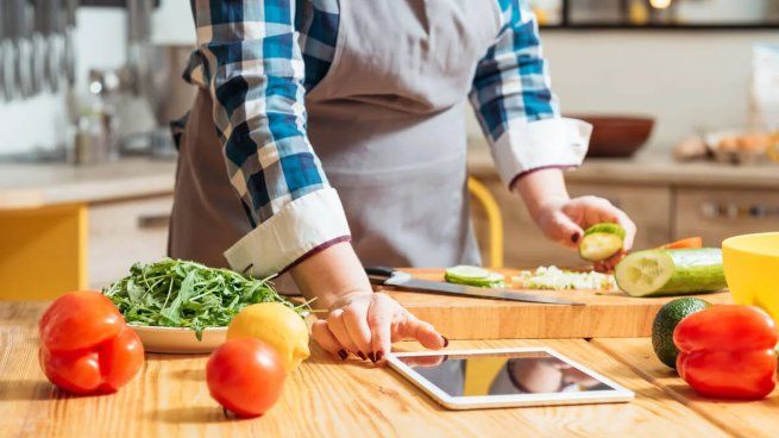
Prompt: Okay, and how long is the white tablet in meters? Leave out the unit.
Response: 0.22

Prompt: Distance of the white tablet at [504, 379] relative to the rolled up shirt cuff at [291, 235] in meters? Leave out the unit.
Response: 0.34

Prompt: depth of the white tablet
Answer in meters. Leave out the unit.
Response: 1.75

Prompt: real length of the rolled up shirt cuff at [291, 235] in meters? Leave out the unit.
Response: 0.13

